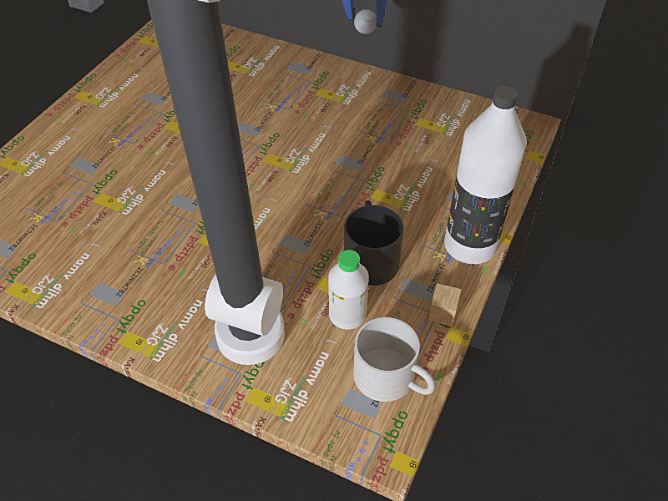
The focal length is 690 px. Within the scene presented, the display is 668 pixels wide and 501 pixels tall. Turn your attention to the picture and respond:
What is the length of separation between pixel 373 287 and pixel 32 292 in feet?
1.776

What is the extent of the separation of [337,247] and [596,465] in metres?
1.115

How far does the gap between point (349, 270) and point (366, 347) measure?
0.408 feet

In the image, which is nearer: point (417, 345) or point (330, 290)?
point (417, 345)

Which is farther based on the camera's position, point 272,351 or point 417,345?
point 272,351

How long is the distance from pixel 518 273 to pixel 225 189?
1651mm

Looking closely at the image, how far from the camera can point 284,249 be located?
1.148 m

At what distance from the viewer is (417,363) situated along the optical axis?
1009 millimetres

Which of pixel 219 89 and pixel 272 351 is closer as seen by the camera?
pixel 219 89

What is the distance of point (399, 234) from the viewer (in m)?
1.085

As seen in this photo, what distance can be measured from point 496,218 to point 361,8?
1.925 ft

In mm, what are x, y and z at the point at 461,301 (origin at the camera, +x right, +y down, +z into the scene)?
(200, 81, 1079)

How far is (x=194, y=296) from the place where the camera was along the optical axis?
108.7cm

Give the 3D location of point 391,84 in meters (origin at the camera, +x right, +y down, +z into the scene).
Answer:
(0.119, -0.346, 1.433)

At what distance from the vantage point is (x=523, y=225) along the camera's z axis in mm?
1612

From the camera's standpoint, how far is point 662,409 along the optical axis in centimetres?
191.9

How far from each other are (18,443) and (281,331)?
1.217 metres

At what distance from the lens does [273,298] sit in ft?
3.113

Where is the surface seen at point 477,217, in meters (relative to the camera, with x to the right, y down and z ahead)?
(0.217, -0.050, 1.043)

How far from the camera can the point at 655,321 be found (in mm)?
2106

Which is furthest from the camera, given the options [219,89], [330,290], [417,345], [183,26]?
[330,290]

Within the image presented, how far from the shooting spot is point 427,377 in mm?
918

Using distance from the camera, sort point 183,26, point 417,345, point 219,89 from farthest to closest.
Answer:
point 417,345
point 219,89
point 183,26
